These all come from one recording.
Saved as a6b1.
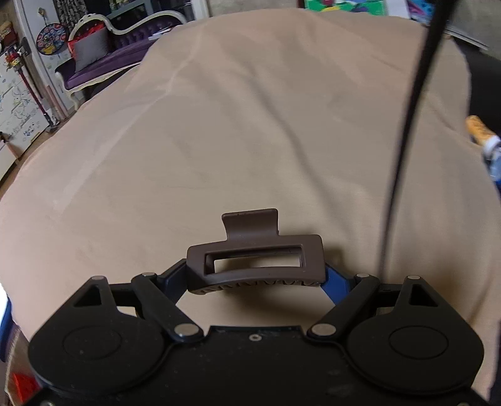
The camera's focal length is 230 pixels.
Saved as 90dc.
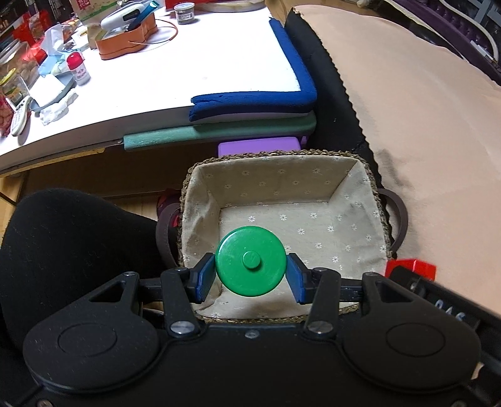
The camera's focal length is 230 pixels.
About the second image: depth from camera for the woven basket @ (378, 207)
253 millimeters
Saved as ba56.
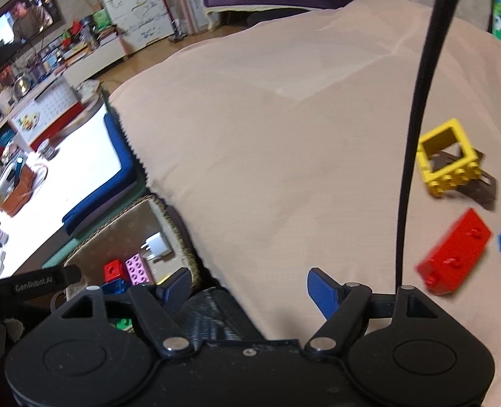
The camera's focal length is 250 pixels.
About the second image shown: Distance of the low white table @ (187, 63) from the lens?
394 millimeters
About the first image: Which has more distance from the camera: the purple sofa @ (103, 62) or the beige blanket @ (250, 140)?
the purple sofa
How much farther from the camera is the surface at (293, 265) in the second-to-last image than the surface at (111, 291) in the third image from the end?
53 millimeters
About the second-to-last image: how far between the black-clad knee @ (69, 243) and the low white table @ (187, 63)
425 millimeters
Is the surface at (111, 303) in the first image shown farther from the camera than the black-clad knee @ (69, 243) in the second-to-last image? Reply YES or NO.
NO
